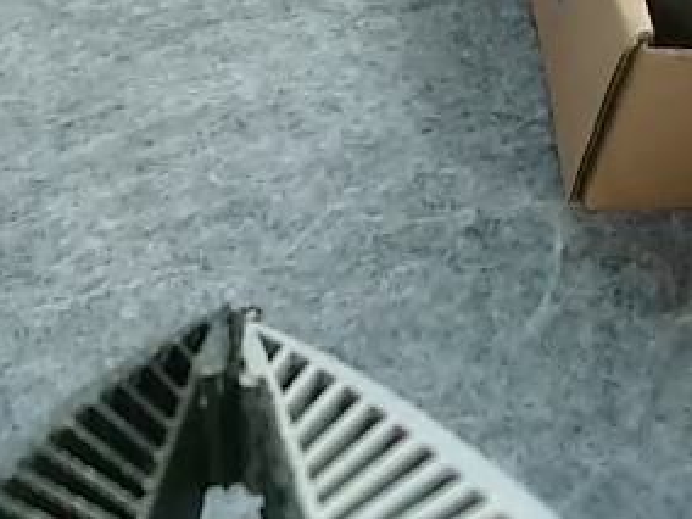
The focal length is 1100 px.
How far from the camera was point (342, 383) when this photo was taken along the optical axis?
11.6 centimetres

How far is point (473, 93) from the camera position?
23.6cm

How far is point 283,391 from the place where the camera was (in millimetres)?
120

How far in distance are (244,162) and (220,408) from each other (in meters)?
0.111

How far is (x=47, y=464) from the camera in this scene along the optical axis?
102 mm

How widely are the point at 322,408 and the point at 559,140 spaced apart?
5.01 inches

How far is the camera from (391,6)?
0.819ft

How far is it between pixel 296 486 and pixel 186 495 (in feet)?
0.049

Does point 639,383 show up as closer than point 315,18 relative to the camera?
Yes

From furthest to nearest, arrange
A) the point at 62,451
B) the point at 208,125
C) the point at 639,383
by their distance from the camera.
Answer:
the point at 208,125, the point at 639,383, the point at 62,451

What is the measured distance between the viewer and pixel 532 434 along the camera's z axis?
198mm

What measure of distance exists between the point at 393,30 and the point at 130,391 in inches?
5.93

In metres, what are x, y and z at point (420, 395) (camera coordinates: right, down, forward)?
(0.013, 0.024, 0.201)

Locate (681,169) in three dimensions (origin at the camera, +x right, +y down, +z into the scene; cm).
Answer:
(6.3, -1.7, 21.0)

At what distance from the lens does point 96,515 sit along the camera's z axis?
0.316 ft

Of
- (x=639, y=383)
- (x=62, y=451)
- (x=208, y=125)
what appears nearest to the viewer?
(x=62, y=451)

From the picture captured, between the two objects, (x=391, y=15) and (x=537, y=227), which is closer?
(x=537, y=227)

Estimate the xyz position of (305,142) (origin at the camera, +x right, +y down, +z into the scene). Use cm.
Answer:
(-0.8, -2.5, 22.9)

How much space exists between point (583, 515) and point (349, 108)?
0.095m

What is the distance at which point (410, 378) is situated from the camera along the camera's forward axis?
203 mm

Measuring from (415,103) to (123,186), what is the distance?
0.065 metres

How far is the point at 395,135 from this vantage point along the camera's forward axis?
231mm
